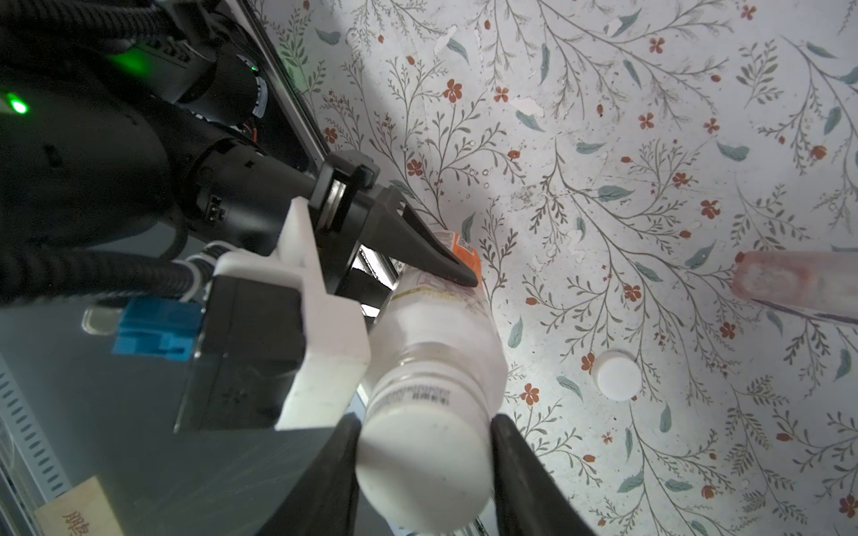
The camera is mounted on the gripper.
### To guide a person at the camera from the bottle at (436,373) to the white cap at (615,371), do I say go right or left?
right

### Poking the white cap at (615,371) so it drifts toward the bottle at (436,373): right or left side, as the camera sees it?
right

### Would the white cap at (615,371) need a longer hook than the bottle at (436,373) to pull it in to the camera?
yes

